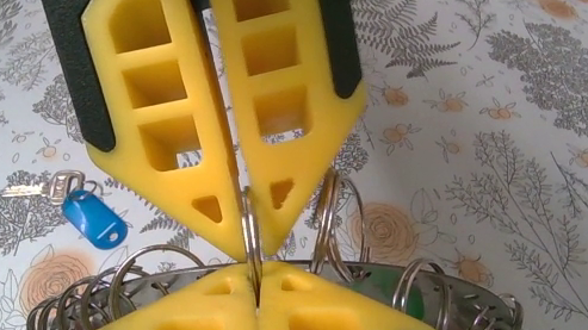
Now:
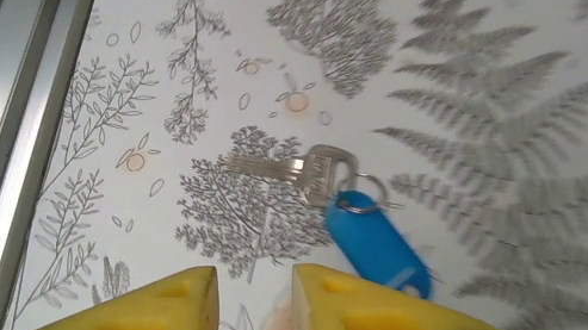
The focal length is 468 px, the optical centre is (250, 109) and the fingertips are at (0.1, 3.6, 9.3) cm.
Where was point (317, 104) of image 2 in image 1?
[62, 150]
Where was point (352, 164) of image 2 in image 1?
[81, 177]
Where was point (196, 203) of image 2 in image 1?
out of view
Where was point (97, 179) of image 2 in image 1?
out of view
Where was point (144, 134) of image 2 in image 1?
out of view
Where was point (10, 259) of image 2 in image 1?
out of view
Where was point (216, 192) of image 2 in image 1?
out of view
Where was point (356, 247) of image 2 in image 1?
[81, 220]
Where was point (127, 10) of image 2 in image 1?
out of view
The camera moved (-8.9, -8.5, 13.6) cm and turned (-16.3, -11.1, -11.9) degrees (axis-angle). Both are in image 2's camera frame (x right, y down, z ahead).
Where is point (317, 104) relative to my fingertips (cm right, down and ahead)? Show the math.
In image 1: (62, 150)
Lens distortion: small
With the camera's turn undone = (62, 150) rotated by (16.3, 11.1, 11.9) degrees = (167, -12)
Parallax in x = 167 − 317 = -150 px
Pixels from centre = 167 − 250 = -83 px
Depth = (focal length × move right − pixels from centre × move ahead) / parallax = (468 × (-8.9) − (-83) × 13.6) / (-150) = (-4165.2 − (-1128.8)) / (-150) = -3036.4 / (-150) = 20.2 cm
Right of the camera = (x − centre x) × depth / focal length = (317 − 250) × 20.2 / 468 = 2.9 cm
Down from the camera = (y − centre y) × depth / focal length = (104 − 109) × 20.2 / 468 = -0.2 cm
From the fingertips = (right, down, depth) − fingertips = (2.9, -0.2, 20.2) − (0.1, 3.6, 9.3) = (2.8, -3.8, 10.9) cm
Is that point where the fingertips would close? no
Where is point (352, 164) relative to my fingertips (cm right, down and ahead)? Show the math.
In image 1: (81, 177)
Lens distortion: small
With the camera's turn undone = (81, 177) rotated by (16.3, 11.1, 11.9) degrees = (181, 18)
Parallax in x = 181 − 352 = -171 px
Pixels from centre = 181 − 250 = -69 px
Depth = (focal length × move right − pixels from centre × move ahead) / parallax = (468 × (-8.9) − (-69) × 13.6) / (-171) = (-4165.2 − (-938.4)) / (-171) = -3226.8 / (-171) = 18.9 cm
Right of the camera = (x − centre x) × depth / focal length = (352 − 250) × 18.9 / 468 = 4.1 cm
Down from the camera = (y − centre y) × depth / focal length = (164 − 109) × 18.9 / 468 = 2.2 cm
From the fingertips = (right, down, depth) − fingertips = (4.1, 2.2, 18.9) − (0.1, 3.6, 9.3) = (4.0, -1.4, 9.6) cm
Is that point where the fingertips would close? no
